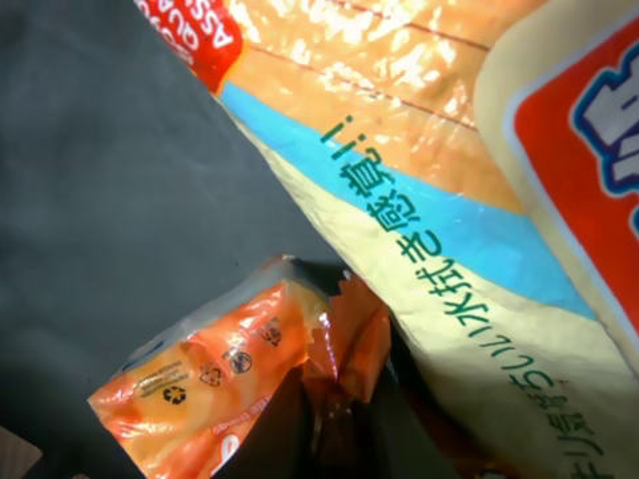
Tell me how far into the scene the spot at (285, 92) sits, measured from the camera.
A. 2.4 in
B. 1.2 in
A
Tell me how far into the scene the spot at (135, 439) sits, measured from the camera.
A. 6.6 in
B. 3.3 in
C. 13.2 in
B
Tell me how far into the scene the spot at (229, 198) sits, measured from the camera.
A. 4.2 in
B. 2.0 in
C. 18.6 in
D. 8.9 in
A
Tell me how far into the scene the spot at (340, 451) sits, measured from the camera.
A. 2.9 in
B. 1.5 in
A
Tell me how far into the scene the spot at (200, 161) sits, measured from the camera.
A. 2.2 in
B. 8.1 in
C. 4.2 in
C
